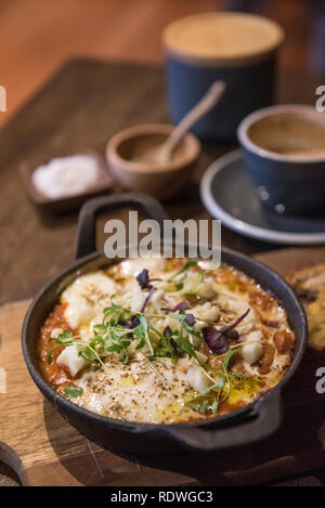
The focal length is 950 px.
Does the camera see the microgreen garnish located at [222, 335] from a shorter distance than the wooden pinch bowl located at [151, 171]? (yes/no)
Yes
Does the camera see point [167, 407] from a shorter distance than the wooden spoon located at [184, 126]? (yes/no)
Yes
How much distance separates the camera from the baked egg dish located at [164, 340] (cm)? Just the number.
59.5
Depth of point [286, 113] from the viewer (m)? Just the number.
0.814
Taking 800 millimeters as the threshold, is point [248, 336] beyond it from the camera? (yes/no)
No
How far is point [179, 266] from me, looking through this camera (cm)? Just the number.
67.3
